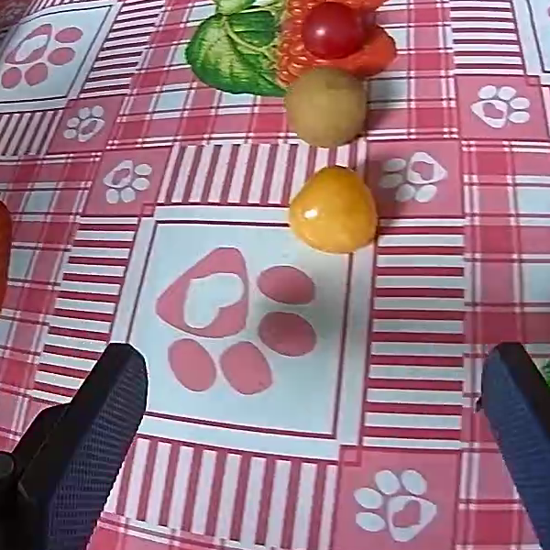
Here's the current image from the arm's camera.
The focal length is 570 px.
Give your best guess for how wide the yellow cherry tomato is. 0.9 inches
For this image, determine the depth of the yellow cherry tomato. 5.8 inches
